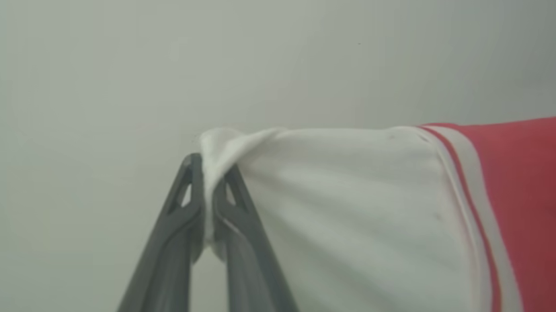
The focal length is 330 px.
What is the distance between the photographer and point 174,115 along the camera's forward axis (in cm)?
56.2

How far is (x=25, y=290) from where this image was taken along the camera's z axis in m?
0.474

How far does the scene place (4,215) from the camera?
470mm

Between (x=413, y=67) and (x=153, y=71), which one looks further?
(x=413, y=67)

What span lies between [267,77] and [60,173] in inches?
15.82

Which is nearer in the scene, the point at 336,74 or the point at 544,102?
the point at 336,74

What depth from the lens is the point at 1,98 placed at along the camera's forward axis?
1.567ft

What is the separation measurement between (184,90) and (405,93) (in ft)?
1.420

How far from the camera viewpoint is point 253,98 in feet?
1.988

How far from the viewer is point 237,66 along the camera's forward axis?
602mm

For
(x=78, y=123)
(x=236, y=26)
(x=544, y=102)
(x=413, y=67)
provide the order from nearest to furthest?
(x=78, y=123), (x=236, y=26), (x=413, y=67), (x=544, y=102)

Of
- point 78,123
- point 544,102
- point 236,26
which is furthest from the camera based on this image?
point 544,102

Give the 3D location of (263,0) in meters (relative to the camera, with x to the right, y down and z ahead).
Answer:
(-0.027, -0.301, 0.626)

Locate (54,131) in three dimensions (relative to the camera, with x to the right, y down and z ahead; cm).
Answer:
(-37.6, -4.0, 50.0)

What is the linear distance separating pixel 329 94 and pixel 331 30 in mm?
130

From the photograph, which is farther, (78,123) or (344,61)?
(344,61)

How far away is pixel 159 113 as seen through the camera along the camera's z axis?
0.554 metres

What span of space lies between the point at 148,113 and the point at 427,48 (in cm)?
57.0

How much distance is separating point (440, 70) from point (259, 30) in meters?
0.382

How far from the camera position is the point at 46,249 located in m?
0.487

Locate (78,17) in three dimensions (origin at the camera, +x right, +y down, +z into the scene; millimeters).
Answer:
(-352, -248, 523)

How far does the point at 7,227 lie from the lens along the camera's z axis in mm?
471

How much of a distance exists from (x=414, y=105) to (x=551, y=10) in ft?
1.448
